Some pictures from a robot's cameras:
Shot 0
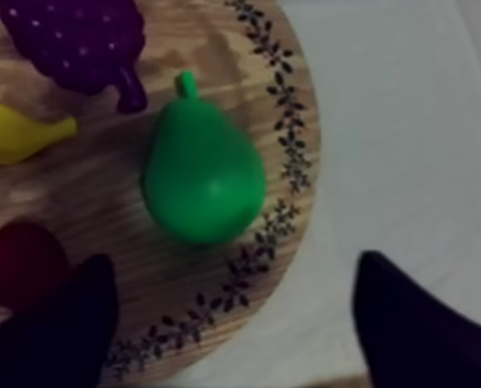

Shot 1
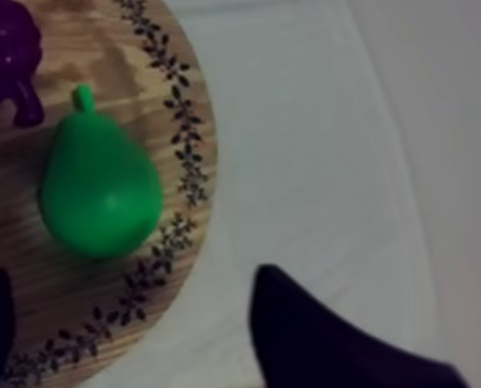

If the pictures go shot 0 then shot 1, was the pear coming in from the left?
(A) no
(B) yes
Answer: (A)
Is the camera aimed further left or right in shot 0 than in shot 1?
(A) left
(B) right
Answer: (A)
